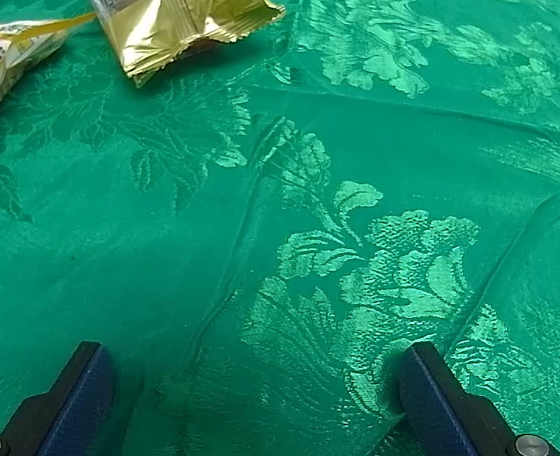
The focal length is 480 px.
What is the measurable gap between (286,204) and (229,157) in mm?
29

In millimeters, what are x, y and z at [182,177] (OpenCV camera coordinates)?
(-33, -17, 160)

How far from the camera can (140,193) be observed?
15.5cm

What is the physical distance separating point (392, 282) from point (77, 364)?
8.9 cm

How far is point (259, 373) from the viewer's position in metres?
0.119

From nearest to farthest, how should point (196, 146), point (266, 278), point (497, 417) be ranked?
point (497, 417)
point (266, 278)
point (196, 146)

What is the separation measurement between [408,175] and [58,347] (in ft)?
0.418

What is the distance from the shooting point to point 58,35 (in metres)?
0.198

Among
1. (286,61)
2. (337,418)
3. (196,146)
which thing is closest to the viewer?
(337,418)

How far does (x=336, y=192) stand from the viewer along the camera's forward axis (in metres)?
0.158

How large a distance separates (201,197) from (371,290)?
62 mm

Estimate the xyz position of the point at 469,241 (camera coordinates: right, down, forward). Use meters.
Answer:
(0.062, 0.004, 0.147)

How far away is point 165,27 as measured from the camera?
0.582ft

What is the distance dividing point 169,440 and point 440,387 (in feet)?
0.214

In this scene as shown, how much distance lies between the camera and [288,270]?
0.139 meters

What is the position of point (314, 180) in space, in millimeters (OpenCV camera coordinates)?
(12, -16, 161)

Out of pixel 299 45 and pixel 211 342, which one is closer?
pixel 211 342

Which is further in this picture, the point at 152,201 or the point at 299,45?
the point at 299,45

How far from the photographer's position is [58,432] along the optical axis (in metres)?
0.076

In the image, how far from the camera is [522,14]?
10.42 inches

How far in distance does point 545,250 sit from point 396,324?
0.065 m

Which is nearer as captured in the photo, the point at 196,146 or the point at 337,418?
the point at 337,418

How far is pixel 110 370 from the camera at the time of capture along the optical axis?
11.0cm
